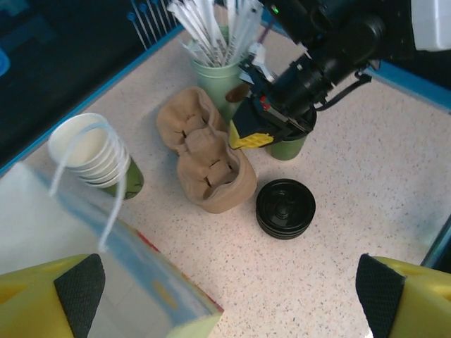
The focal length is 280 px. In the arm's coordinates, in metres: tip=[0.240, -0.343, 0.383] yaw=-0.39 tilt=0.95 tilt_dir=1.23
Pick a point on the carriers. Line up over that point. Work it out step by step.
Carriers: pixel (211, 165)
Where the gripper would land: (249, 301)
Error right in the image ≈ -0.054 m
Error up in the image ≈ 0.203 m
Image right, in the arm's axes = (cos(yaw), sin(yaw)) = (cos(-0.39), sin(-0.39)) = (0.925, -0.380)
Image up, in the arm's axes = (-sin(yaw), cos(yaw)) = (0.380, 0.925)
Move = error right × image right + error up × image up = -0.054 × (0.925, -0.380) + 0.203 × (0.380, 0.925) = (0.027, 0.208) m
New position = tip + move = (0.240, -0.343) + (0.027, 0.208) = (0.267, -0.135) m
Length of the move = √(0.027² + 0.208²) = 0.210 m
Already lined up (within 0.02 m)? 0.210 ≥ 0.02, so no
